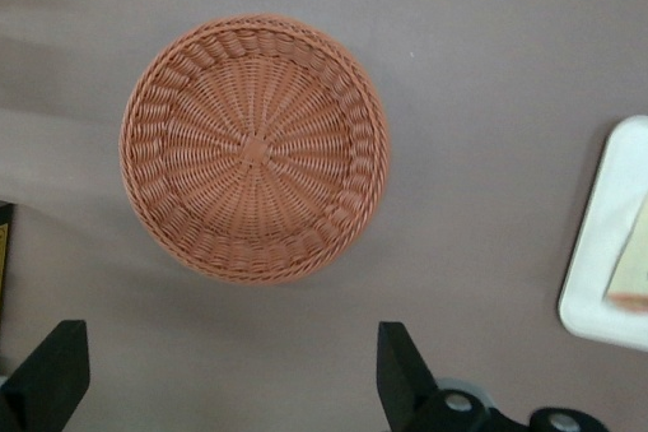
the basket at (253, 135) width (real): 29 cm.
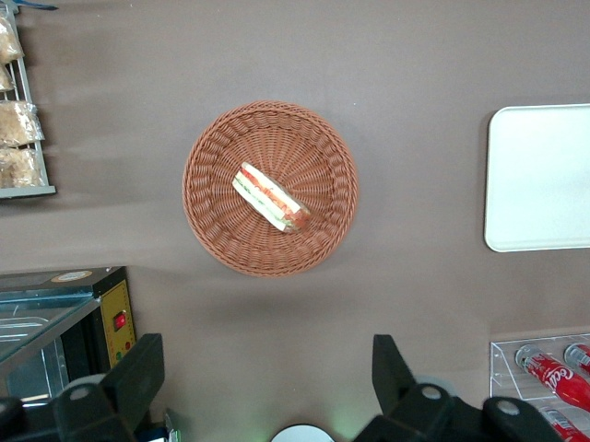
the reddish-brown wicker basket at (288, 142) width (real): 29 cm.
